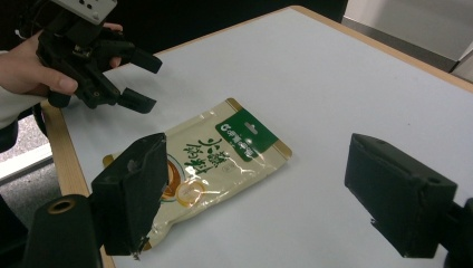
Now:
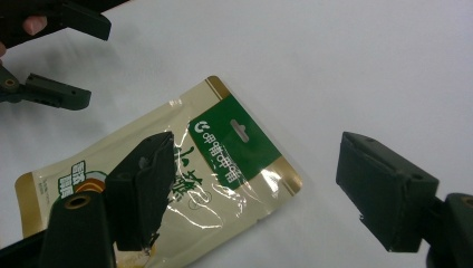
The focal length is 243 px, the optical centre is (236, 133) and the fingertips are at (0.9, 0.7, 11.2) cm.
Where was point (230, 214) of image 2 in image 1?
[249, 174]
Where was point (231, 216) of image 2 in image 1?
[249, 174]
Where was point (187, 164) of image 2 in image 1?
[219, 148]
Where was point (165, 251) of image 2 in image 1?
[211, 194]
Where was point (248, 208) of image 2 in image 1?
[259, 169]
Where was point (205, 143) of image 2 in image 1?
[229, 136]
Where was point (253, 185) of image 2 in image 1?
[262, 157]
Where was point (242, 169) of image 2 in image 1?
[255, 149]
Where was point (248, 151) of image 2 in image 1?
[257, 139]
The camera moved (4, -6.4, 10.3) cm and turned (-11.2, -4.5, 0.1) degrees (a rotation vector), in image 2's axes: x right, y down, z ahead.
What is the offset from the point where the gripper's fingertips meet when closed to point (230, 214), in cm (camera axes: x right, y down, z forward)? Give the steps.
Match in image 1: (249, 174)
Lens distortion: small
Without the rotation = (249, 174) rotated by (11.2, 4.5, -0.1) degrees = (268, 126)
Disparity in y = 126 - 214 = -88 px
Pixels from centre = 126 - 133 = -7 px
Depth = (focal length × move down - pixels from centre × move ahead) / disparity = (243 × (-6.4) - (-7) × 10.3) / (-88) = (-1555.2 - (-72.1)) / (-88) = -1483.1 / (-88) = 16.9 cm
Right of the camera = (x - centre x) × depth / focal length = (230 - 236) × 16.9 / 243 = -0.4 cm
Down from the camera = (y - centre y) × depth / focal length = (214 - 133) × 16.9 / 243 = 5.6 cm
Offset = (right, down, depth) - fingertips = (-0.4, 5.6, 16.9) - (0.9, 0.7, 11.2) = (-1.3, 4.9, 5.7) cm
Would the fingertips close on that exact spot? no
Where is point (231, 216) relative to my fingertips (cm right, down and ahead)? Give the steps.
Match in image 1: (249, 174)
Lens distortion: small
Without the rotation = (249, 174) rotated by (11.2, 4.5, -0.1) degrees = (268, 126)
Disparity in y = 126 - 216 = -90 px
Pixels from centre = 126 - 133 = -7 px
Depth = (focal length × move down - pixels from centre × move ahead) / disparity = (243 × (-6.4) - (-7) × 10.3) / (-90) = (-1555.2 - (-72.1)) / (-90) = -1483.1 / (-90) = 16.5 cm
Right of the camera = (x - centre x) × depth / focal length = (231 - 236) × 16.5 / 243 = -0.3 cm
Down from the camera = (y - centre y) × depth / focal length = (216 - 133) × 16.5 / 243 = 5.6 cm
Offset = (right, down, depth) - fingertips = (-0.3, 5.6, 16.5) - (0.9, 0.7, 11.2) = (-1.2, 4.9, 5.3) cm
Would the fingertips close on that exact spot? no
